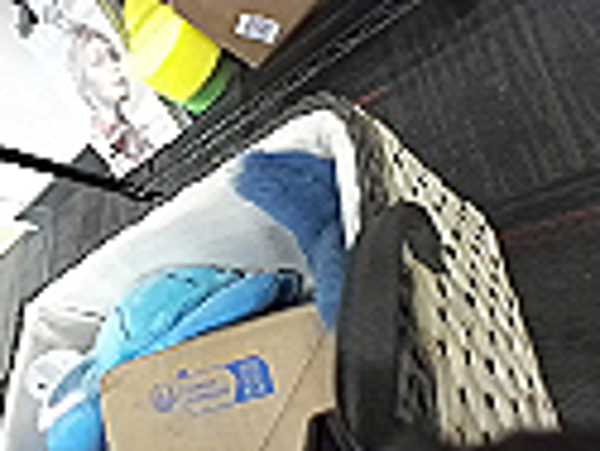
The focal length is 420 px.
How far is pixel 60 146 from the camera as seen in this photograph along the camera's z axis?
1.280 metres

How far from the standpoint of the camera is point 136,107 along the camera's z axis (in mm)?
660

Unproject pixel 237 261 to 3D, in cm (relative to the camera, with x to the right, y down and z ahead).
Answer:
(-5.4, 3.1, 35.9)

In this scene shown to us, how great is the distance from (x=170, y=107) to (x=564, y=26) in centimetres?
54.7

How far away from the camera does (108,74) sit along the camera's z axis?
2.123 feet

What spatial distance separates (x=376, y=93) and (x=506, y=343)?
1.809 feet

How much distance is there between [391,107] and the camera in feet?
2.245

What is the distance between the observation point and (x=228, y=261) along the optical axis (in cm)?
35.9

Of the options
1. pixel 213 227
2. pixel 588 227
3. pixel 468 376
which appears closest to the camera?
pixel 468 376

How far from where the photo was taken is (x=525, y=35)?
22.08 inches

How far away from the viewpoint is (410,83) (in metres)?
0.669

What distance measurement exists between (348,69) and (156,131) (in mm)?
358

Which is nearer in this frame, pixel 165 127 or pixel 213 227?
pixel 213 227

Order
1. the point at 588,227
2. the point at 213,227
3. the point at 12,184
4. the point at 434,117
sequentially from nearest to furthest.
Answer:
1. the point at 213,227
2. the point at 588,227
3. the point at 434,117
4. the point at 12,184

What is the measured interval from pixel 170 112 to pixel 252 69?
158mm

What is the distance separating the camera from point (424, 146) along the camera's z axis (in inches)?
24.79

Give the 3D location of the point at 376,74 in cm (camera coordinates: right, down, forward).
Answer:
(12.9, -25.6, 71.9)

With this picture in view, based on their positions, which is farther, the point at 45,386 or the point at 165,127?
the point at 165,127

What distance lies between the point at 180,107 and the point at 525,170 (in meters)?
0.505

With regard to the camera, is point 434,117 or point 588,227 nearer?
point 588,227

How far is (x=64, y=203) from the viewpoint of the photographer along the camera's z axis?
158.4cm

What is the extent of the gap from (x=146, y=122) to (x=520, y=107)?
1.776 ft

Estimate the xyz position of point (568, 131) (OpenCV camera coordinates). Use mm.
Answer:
(314, -110, 504)
